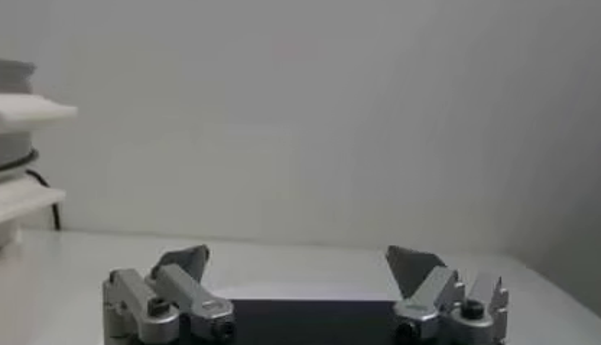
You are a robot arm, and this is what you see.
Would you say the spot at pixel (158,188) lies more than 300 mm from where the camera is? yes
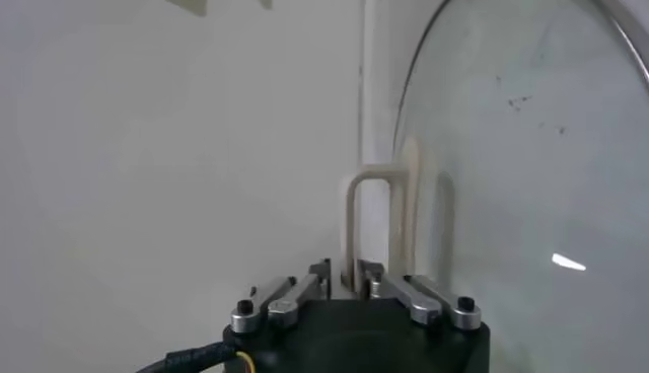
Would you say the spot at pixel (48,118) lies more than 840 mm from where the camera is? no
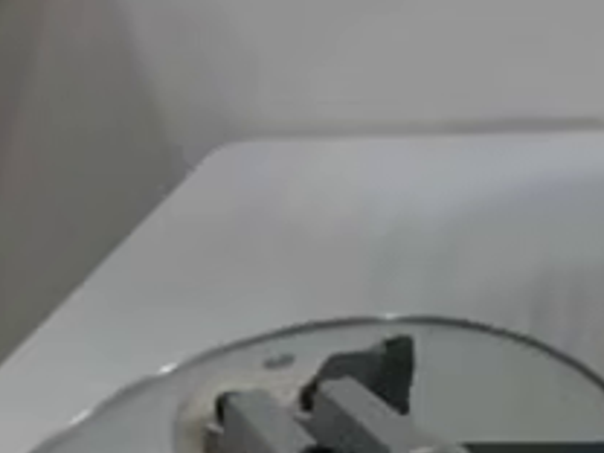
Would you say the spot at pixel (332,178) lies more than 1400 mm from where the camera is? no
